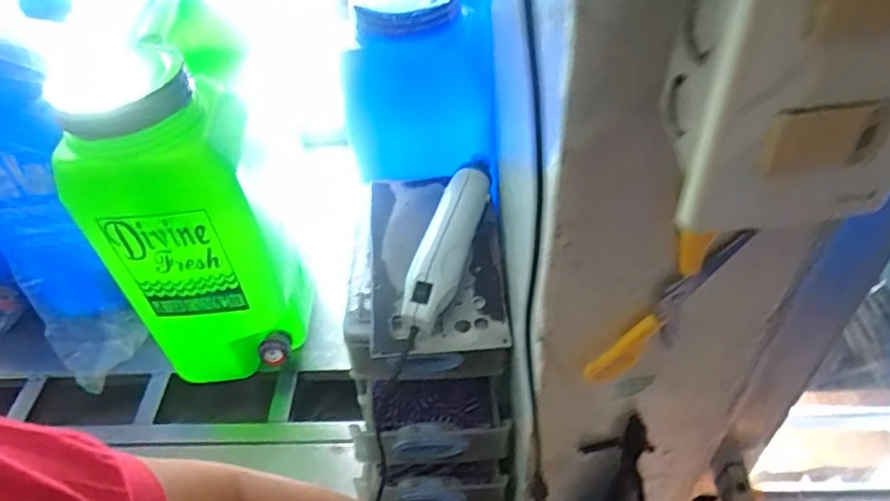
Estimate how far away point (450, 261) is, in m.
0.569
